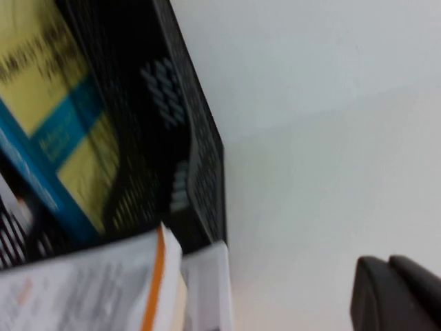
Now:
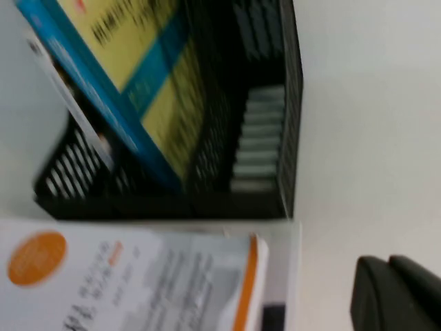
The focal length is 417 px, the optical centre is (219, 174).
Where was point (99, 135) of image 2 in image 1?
[18, 198]
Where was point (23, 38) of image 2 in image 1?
out of view
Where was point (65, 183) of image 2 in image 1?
out of view
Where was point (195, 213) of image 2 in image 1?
hidden
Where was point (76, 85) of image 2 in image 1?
out of view
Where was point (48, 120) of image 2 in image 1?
out of view
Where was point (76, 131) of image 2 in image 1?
[2, 215]
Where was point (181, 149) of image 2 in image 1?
hidden
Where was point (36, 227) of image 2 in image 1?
out of view
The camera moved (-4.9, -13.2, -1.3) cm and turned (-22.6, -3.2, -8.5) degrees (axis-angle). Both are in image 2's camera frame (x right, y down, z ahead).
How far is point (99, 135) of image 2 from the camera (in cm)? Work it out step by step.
Match in image 1: (18, 198)
Lens distortion: small
Without the rotation = (18, 198) rotated by (22.6, 3.2, 8.5) degrees = (44, -1)
Parallax in y = -1 - 135 = -136 px
Pixels from centre = -1 - 174 = -175 px
Depth = (focal length * move down - pixels from centre * move ahead) / parallax = (417 * (-13.2) - (-175) * (-1.3)) / (-136) = (-5504.4 - 227.5) / (-136) = -5731.9 / (-136) = 42.1 cm
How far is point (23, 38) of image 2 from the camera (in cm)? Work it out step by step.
Match in image 1: out of view, so can't triangulate
Depth by eye: about 58.6 cm
